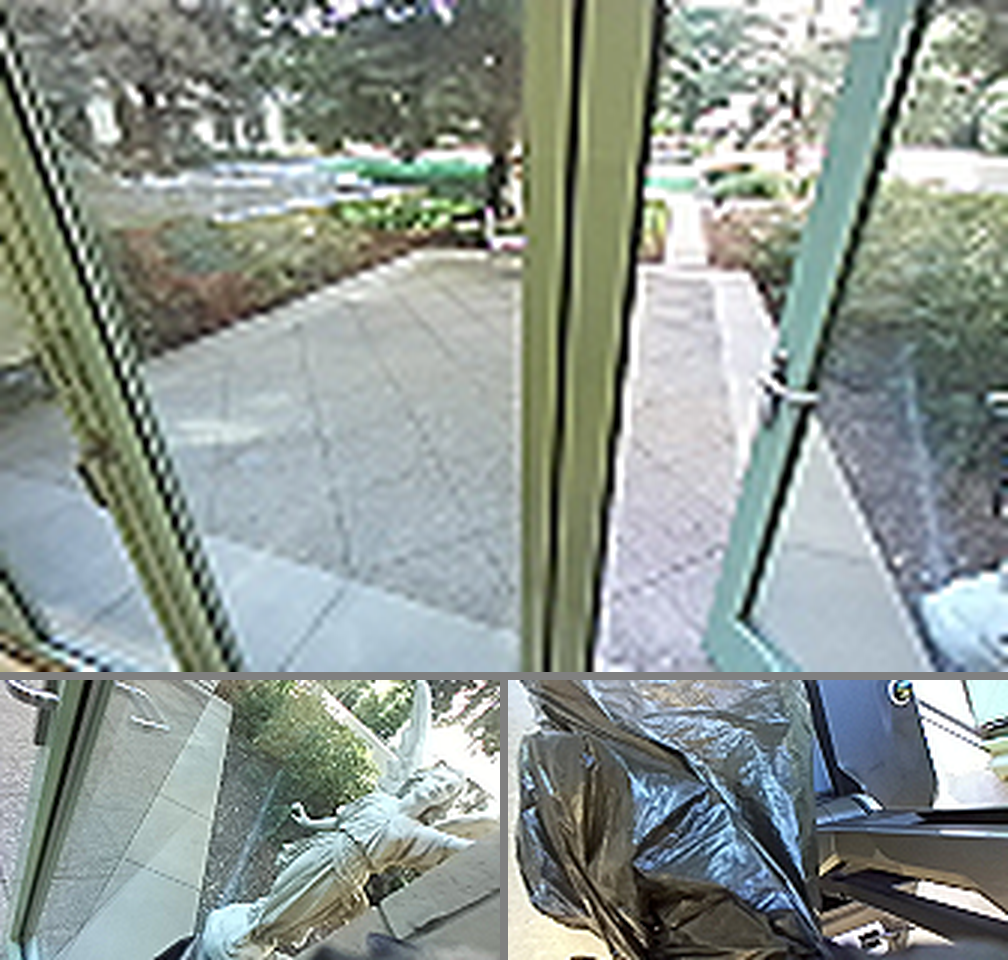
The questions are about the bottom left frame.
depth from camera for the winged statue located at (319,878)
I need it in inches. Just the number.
35.4

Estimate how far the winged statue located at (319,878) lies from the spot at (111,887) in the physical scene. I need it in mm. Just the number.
952

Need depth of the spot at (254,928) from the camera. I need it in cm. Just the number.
97.2

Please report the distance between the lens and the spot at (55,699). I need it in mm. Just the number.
447

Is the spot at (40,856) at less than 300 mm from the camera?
No.

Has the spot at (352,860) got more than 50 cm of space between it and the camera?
Yes.

